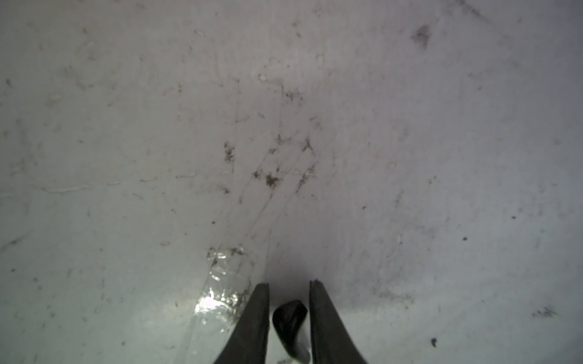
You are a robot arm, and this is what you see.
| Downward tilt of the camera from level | 80 deg |
